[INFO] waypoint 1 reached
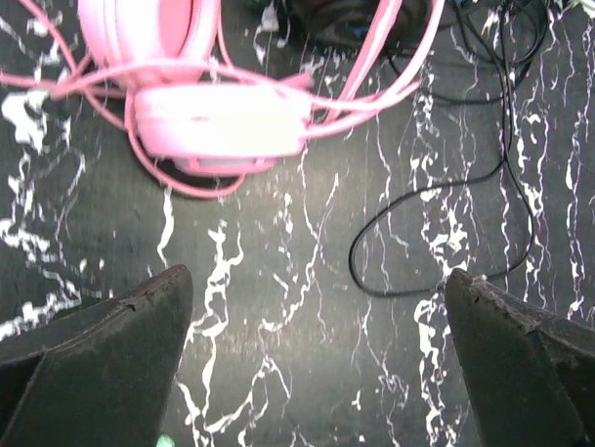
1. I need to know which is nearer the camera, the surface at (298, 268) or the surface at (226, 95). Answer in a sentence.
The surface at (226, 95) is the nearer one.
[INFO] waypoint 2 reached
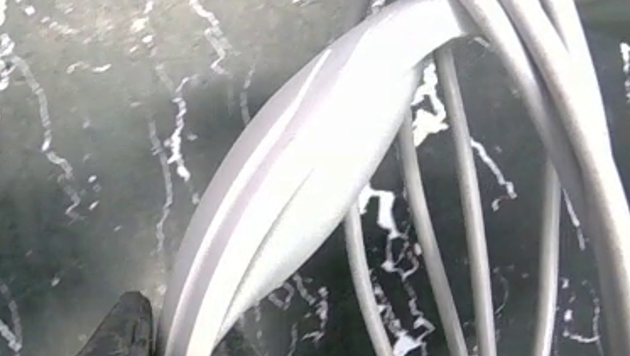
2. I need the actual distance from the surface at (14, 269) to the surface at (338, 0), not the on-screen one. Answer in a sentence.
The distance is about 14.8 centimetres.
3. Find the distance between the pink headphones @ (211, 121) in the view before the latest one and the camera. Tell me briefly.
Depth: 22.1 centimetres.
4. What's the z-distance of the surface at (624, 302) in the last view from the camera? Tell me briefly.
Roughly 11.1 centimetres from the viewpoint.
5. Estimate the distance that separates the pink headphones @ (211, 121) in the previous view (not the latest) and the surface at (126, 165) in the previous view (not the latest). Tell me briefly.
Just about 11.7 centimetres.
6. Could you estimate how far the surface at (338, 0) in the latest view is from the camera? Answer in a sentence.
The camera is 26.9 centimetres from the surface at (338, 0) in the latest view.
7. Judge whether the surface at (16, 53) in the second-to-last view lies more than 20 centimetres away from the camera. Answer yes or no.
Yes.
